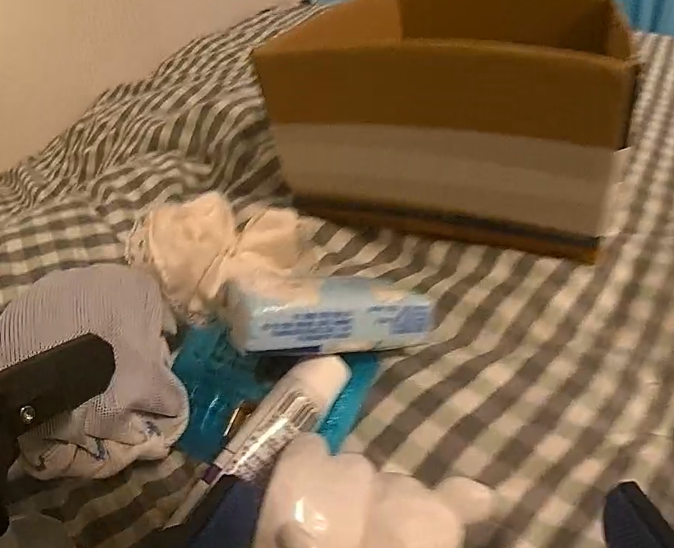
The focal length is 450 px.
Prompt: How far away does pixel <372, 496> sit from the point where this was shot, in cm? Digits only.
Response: 11.5

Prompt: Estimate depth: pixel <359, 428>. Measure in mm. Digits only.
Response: 156

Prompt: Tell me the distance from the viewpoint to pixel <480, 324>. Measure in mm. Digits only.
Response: 191

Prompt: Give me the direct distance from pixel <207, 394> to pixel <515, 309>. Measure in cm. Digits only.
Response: 13.9

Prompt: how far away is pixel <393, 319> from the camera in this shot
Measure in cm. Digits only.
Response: 15.9

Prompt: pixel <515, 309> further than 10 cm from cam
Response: Yep

